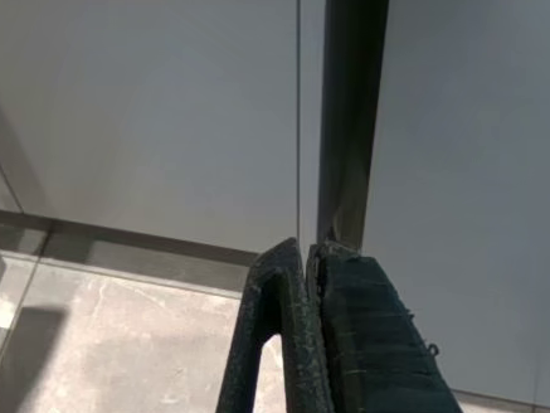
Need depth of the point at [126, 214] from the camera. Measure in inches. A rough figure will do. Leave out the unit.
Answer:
31
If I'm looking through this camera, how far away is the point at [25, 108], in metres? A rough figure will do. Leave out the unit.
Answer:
0.70
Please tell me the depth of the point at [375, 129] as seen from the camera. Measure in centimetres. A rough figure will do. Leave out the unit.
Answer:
52
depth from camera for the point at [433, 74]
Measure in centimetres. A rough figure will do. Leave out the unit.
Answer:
47
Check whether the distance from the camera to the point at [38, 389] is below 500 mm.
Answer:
nope
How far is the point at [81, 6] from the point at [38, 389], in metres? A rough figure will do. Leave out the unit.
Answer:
0.41
